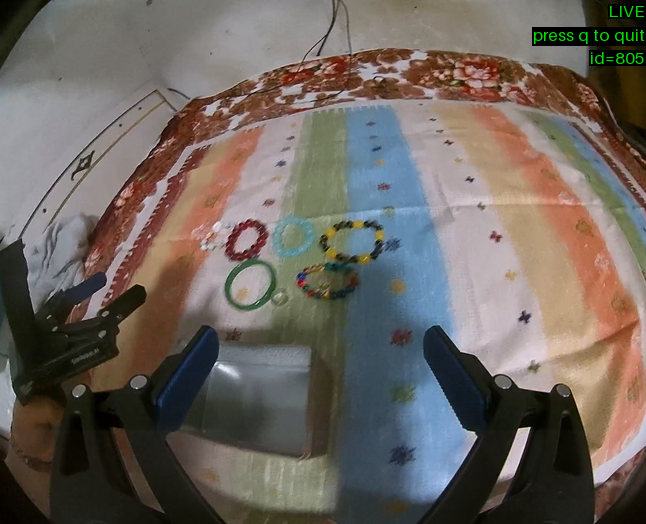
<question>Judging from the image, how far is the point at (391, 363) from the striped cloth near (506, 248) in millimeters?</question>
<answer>205 millimeters.</answer>
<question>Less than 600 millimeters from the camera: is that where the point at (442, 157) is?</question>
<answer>Yes.</answer>
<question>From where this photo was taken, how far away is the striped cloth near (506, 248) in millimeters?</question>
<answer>257 millimeters.</answer>
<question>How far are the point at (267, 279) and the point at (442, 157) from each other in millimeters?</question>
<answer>356 millimeters.</answer>
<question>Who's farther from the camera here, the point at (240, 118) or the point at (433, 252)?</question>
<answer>The point at (240, 118).</answer>
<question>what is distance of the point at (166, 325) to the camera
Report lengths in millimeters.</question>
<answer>303 millimeters.</answer>
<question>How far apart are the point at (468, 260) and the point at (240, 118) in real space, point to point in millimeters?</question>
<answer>793 millimeters.</answer>
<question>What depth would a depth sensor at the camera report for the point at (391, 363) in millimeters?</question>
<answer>223 millimeters.</answer>
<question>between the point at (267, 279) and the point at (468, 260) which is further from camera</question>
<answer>The point at (267, 279).</answer>
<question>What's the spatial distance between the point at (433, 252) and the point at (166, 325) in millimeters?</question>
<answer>372 millimeters.</answer>
